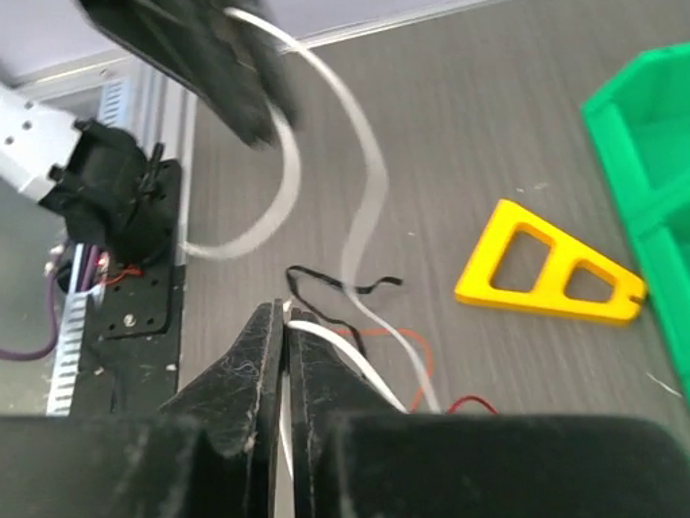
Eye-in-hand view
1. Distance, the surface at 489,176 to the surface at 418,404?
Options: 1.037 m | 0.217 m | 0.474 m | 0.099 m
0.217 m
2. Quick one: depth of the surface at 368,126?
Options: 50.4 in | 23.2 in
23.2 in
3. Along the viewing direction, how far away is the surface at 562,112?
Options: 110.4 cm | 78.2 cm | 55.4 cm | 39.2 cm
55.4 cm
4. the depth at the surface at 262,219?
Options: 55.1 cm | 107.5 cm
55.1 cm
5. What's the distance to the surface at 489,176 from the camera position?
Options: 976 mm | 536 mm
536 mm
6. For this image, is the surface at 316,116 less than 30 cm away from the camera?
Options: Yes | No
No
